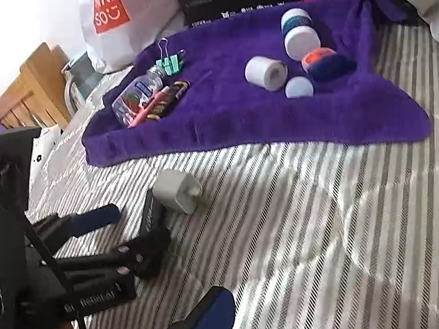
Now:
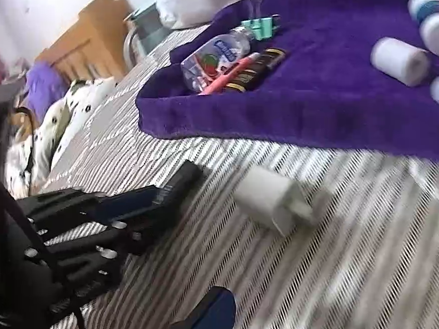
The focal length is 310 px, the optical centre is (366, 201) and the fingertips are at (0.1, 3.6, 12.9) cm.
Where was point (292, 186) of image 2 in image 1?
[186, 178]
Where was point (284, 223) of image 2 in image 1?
[186, 204]
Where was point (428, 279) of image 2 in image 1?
[278, 224]
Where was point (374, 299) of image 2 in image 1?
[242, 246]
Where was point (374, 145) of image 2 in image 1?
[245, 140]
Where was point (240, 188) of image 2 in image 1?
[155, 186]
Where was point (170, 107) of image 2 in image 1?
[108, 141]
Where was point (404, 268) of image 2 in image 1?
[262, 220]
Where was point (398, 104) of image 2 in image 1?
[257, 106]
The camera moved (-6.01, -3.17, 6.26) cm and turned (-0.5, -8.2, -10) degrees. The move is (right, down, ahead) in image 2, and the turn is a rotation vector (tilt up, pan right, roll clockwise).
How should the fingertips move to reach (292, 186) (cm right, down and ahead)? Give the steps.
Same point in image 1: (186, 178)
Lens distortion: too large to triangulate
Depth: about 15.3 cm
Right of the camera: about -3.8 cm
Down from the camera: about -0.7 cm
Offset = (right, down, depth) - fingertips = (-3.8, -0.7, 15.3) - (0.1, 3.6, 12.9) = (-3.9, -4.3, 2.4) cm
Between the fingers? no
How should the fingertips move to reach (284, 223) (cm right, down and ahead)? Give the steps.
Same point in image 1: (186, 204)
Lens distortion: too large to triangulate
Depth: about 15.8 cm
Right of the camera = (x - centre x) * depth / focal length = (284 - 366) * 15.8 / 310 = -4.2 cm
Down from the camera = (y - centre y) * depth / focal length = (223 - 201) * 15.8 / 310 = 1.1 cm
Offset = (right, down, depth) - fingertips = (-4.2, 1.1, 15.8) - (0.1, 3.6, 12.9) = (-4.3, -2.5, 2.9) cm
Between the fingers? no
